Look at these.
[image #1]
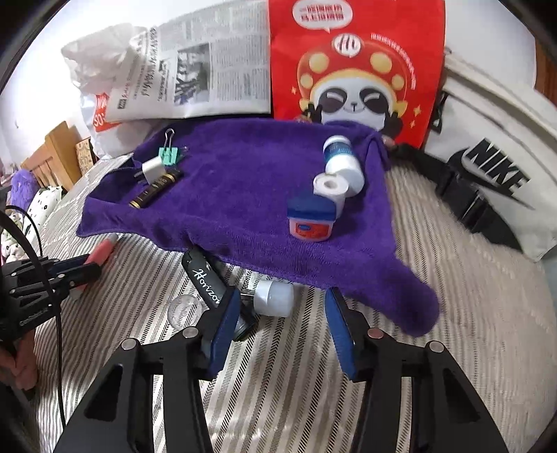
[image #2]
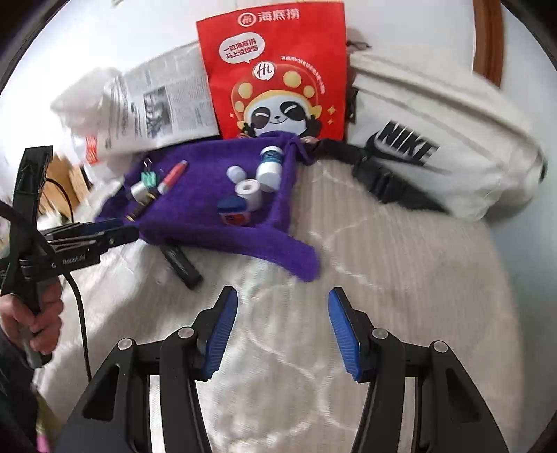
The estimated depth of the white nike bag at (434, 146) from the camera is 20.8 centimeters.
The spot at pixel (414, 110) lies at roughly 20.7 centimeters from the camera.
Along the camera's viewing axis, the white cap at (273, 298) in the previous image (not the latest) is 12.3 centimeters out.
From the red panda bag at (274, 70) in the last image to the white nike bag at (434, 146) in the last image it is 25.4 centimeters.
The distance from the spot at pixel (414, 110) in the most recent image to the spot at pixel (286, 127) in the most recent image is 20.8 centimeters.
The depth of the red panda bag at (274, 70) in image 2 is 25.6 centimeters.
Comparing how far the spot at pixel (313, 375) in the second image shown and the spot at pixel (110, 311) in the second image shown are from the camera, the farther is the spot at pixel (110, 311) in the second image shown.
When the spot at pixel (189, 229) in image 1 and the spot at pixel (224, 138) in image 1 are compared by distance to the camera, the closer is the spot at pixel (189, 229) in image 1.
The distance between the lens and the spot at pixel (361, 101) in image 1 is 22.4 centimeters.
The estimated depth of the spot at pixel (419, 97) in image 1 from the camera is 19.2 centimeters.
